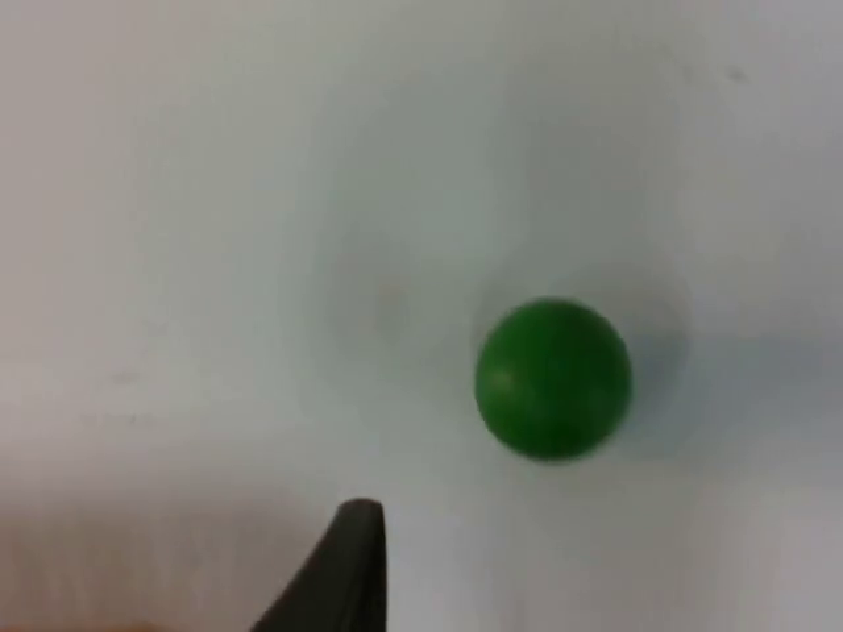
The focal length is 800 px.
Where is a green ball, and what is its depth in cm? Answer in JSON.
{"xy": [555, 368], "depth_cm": 20.5}
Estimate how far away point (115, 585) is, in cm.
24.5
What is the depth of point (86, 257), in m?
0.26
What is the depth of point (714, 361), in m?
0.24
